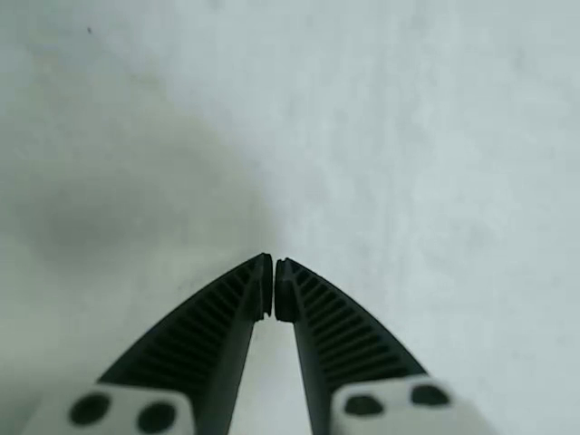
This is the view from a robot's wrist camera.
Need to know the nearer one: the spot at pixel (x=376, y=191) or the spot at pixel (x=169, y=341).
The spot at pixel (x=169, y=341)

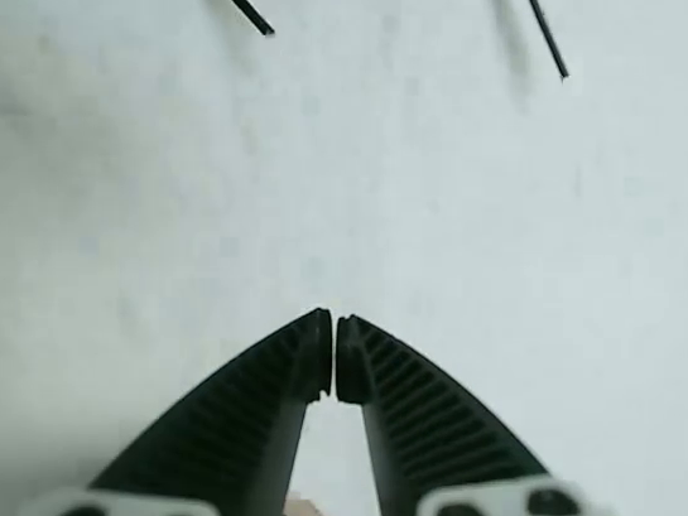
Need to know the nearer one: the spot at pixel (x=417, y=454) or the spot at pixel (x=41, y=333).
The spot at pixel (x=417, y=454)

